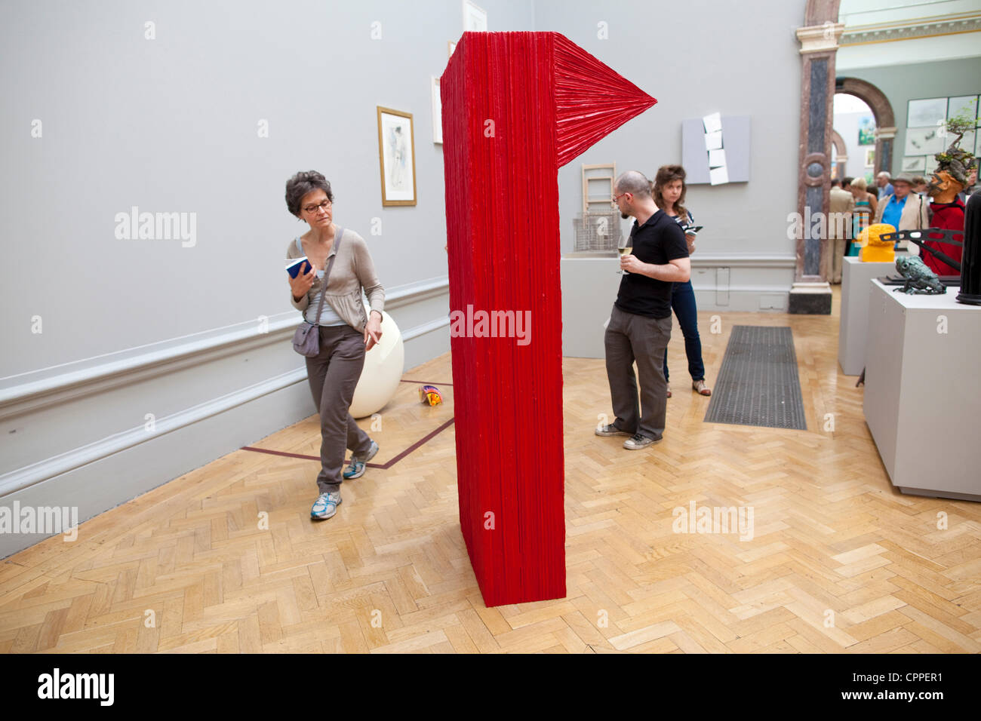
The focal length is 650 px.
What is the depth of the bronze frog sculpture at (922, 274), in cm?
367.0
